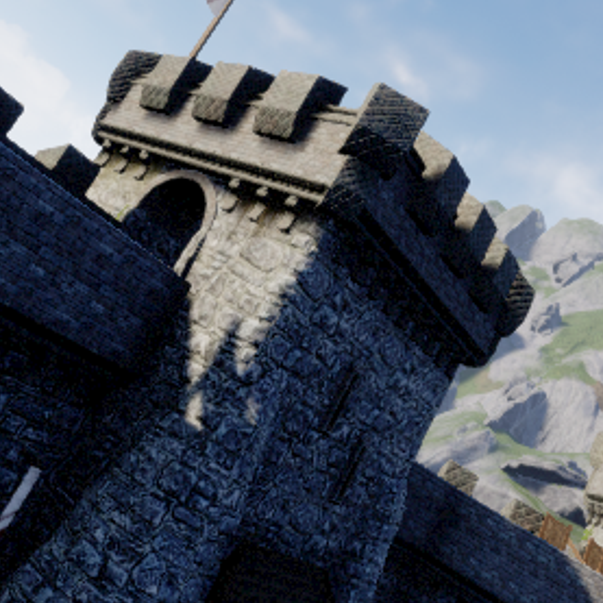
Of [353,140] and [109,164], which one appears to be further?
[109,164]

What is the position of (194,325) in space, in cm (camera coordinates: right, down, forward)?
(-264, 49, 1692)

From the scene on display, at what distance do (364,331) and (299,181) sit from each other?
459 centimetres

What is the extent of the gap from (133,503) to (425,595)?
1676 centimetres

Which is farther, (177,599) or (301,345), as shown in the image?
(301,345)

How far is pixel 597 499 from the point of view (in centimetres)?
3637

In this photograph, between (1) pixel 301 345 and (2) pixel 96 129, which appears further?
(2) pixel 96 129

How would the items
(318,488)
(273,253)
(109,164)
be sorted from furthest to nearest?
1. (109,164)
2. (318,488)
3. (273,253)

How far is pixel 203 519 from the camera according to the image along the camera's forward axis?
1533 cm

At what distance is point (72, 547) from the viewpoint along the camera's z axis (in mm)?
15181

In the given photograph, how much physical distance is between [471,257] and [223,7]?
11893mm

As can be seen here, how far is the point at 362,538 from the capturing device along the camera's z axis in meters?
22.1

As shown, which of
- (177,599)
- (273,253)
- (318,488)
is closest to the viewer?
(177,599)

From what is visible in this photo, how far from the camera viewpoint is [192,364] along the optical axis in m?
16.5

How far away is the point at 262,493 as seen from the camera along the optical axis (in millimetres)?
17665

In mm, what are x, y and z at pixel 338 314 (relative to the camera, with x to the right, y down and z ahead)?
(829, 207, 17725)

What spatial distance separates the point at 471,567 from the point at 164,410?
16520mm

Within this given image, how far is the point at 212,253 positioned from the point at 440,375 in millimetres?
9195

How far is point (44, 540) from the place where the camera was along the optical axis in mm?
16439

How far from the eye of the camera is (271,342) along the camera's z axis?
16095mm

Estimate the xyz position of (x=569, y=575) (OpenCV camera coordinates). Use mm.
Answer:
(9326, 9445, 28070)

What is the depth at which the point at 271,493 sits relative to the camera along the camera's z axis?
58.9ft

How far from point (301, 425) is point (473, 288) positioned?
7120 mm
